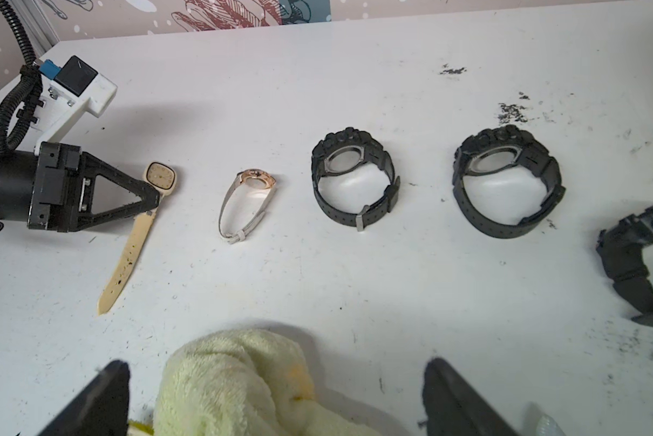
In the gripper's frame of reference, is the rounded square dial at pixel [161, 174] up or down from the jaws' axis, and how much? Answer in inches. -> Move the gripper 3.4 inches down.
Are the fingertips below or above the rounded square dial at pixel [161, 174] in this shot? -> The fingertips appear below the rounded square dial at pixel [161, 174] in the shot.
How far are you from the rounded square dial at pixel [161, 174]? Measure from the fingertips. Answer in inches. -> 12.3 inches from the fingertips.
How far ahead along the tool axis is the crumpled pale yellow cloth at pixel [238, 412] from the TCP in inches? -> Approx. 1.5 inches.
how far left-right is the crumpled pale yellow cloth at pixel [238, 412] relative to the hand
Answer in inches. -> Close to 0.7 inches to the left.
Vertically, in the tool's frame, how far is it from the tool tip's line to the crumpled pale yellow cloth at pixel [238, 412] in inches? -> Jog 3.0 inches down.
